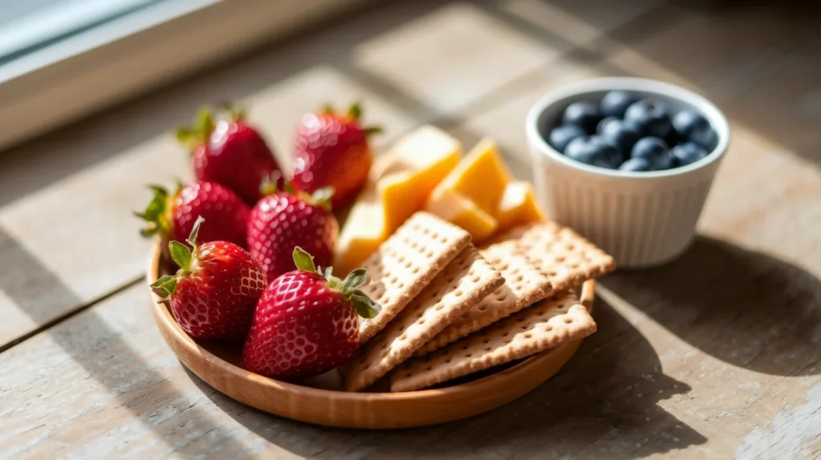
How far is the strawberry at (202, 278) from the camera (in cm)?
60.8
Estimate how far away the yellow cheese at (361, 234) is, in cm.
66.3
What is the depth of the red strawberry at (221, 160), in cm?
68.7
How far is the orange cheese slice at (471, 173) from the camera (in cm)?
67.4
